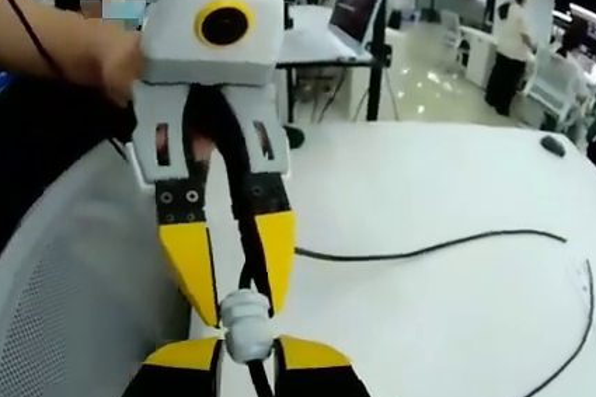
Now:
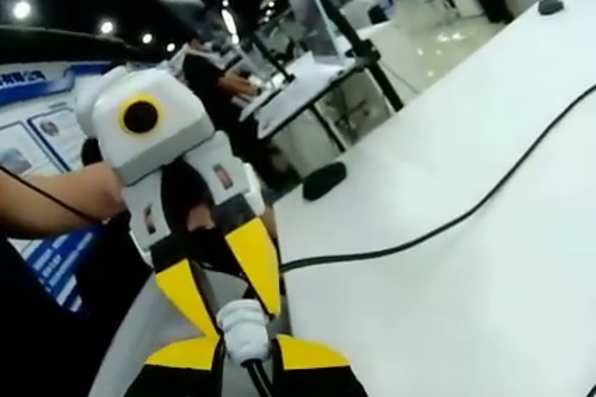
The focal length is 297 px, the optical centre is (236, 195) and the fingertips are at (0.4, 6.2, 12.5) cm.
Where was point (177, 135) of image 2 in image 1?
[240, 65]
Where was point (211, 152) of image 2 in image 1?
[258, 103]
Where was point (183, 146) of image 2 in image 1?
[234, 78]
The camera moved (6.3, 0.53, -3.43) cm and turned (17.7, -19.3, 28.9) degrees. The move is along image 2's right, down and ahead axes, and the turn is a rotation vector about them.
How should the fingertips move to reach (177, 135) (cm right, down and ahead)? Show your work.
Match in image 1: (240, 65)
Lens distortion: small
With the camera's turn undone = (240, 65) rotated by (-17.7, 19.3, -28.9) degrees = (296, 148)
Shift in x = 296 - 177 = 119 px
Pixels from centre = 296 - 236 = 60 px
Depth = (focal length * move right - pixels from centre * move ahead) / shift = (297 * 6.3 - 60 * (-3.43)) / 119 = (1871.1 - (-205.8)) / 119 = 2076.9 / 119 = 17.5 cm
Right of the camera = (x - centre x) * depth / focal length = (177 - 236) * 17.5 / 297 = -3.5 cm
Down from the camera = (y - centre y) * depth / focal length = (135 - 195) * 17.5 / 297 = -3.5 cm
Offset = (right, down, depth) - fingertips = (-3.5, -3.5, 17.5) - (0.4, 6.2, 12.5) = (-3.9, -9.7, 5.0) cm
Would the fingertips close on that exact spot? no
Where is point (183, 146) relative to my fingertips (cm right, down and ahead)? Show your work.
Match in image 1: (234, 78)
Lens distortion: small
With the camera's turn undone = (234, 78) rotated by (-17.7, 19.3, -28.9) degrees = (298, 161)
Shift in x = 298 - 183 = 115 px
Pixels from centre = 298 - 236 = 62 px
Depth = (focal length * move right - pixels from centre * move ahead) / shift = (297 * 6.3 - 62 * (-3.43)) / 115 = (1871.1 - (-212.66)) / 115 = 2083.76 / 115 = 18.1 cm
Right of the camera = (x - centre x) * depth / focal length = (183 - 236) * 18.1 / 297 = -3.2 cm
Down from the camera = (y - centre y) * depth / focal length = (146 - 195) * 18.1 / 297 = -3.0 cm
Offset = (right, down, depth) - fingertips = (-3.2, -3.0, 18.1) - (0.4, 6.2, 12.5) = (-3.6, -9.2, 5.6) cm
Would the fingertips close on that exact spot? no
